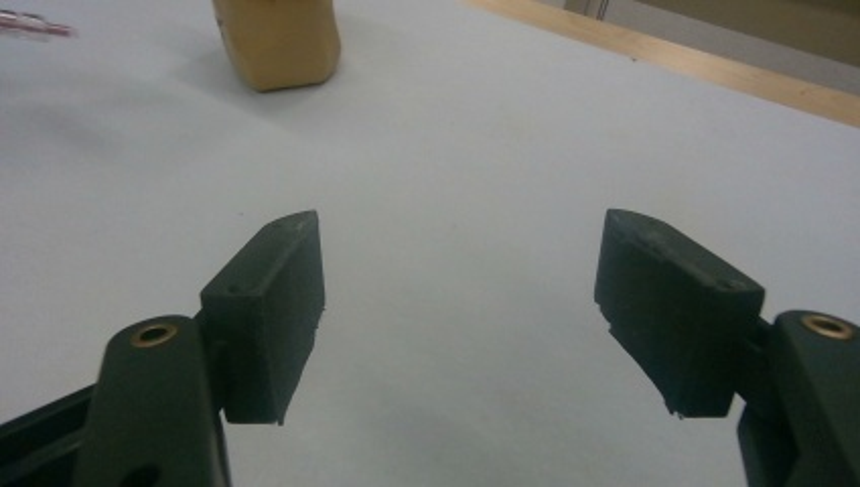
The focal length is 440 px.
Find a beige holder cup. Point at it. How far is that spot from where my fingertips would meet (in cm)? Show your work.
Where the fingertips would meet: at (463, 277), depth ≈ 11.2 cm
Beige holder cup: at (278, 33), depth ≈ 24.3 cm
Forward = object depth − fingertip depth = 24.3 − 11.2 = 13.1 cm
Right of the fingertips ≈ -9.2 cm
Down from the fingertips ≈ -12.6 cm
Total distance = √(forward² + right² + down²) = √(13.1² + (-9.2)² + (-12.6)²) = 20.4 cm
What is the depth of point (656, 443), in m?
0.159
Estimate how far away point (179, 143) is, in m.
0.240
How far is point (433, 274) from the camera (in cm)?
19.8
